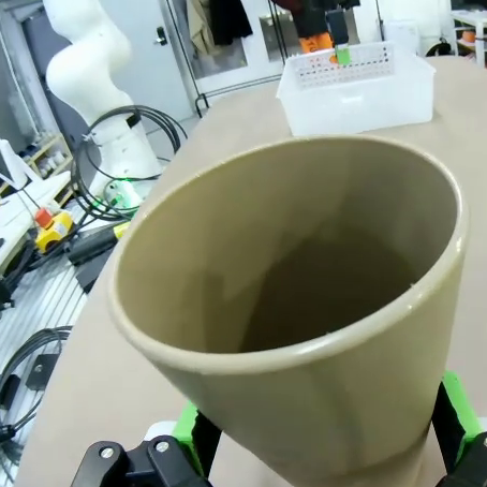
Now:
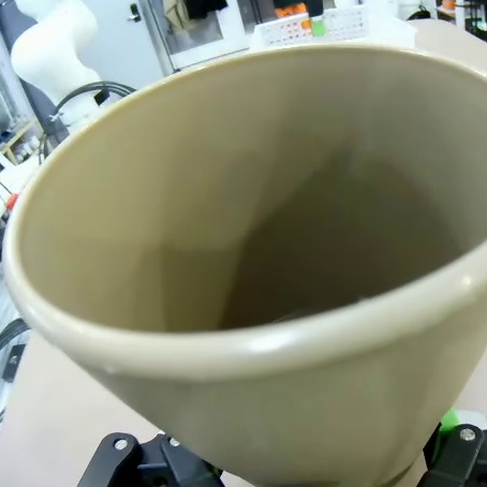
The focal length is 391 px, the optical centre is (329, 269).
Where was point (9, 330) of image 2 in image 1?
[34, 340]
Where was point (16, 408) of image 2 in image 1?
[49, 410]
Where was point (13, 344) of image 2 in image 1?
[38, 354]
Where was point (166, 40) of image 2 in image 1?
[192, 64]
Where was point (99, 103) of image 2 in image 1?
[130, 126]
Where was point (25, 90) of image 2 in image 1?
[50, 104]
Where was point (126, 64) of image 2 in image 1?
[151, 87]
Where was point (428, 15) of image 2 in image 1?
[449, 48]
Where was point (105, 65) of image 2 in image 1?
[134, 87]
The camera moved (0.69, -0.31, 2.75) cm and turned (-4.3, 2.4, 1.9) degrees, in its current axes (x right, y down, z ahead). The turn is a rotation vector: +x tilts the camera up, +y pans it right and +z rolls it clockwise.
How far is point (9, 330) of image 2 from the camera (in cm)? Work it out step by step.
Same point in image 1: (34, 340)
Lens distortion: too large to triangulate
Estimated depth ≈ 45.2 cm
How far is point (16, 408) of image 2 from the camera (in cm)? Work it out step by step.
Same point in image 1: (49, 410)
Lens distortion: too large to triangulate
Estimated depth ≈ 22.1 cm
